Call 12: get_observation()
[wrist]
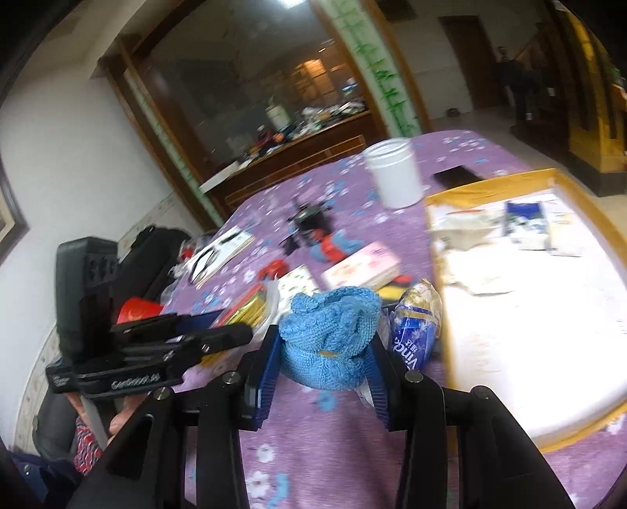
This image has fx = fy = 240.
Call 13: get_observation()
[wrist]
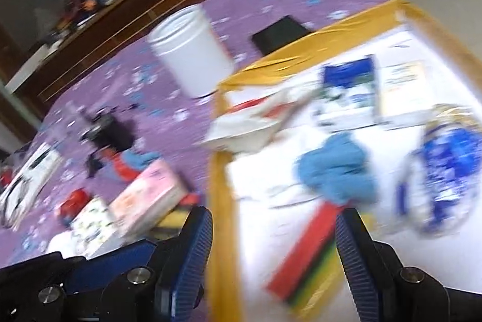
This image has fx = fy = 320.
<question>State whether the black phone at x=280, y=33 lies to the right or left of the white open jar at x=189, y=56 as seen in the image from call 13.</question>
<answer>right</answer>
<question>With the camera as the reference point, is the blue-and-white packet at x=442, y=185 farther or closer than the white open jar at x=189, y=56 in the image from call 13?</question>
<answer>closer</answer>
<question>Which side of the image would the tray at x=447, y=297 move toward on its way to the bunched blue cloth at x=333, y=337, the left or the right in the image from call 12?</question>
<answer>left</answer>
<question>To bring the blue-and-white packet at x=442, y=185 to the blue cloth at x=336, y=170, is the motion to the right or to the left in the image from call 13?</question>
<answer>left</answer>
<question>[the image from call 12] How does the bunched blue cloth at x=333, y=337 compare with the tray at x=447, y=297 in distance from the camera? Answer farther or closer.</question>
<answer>closer</answer>
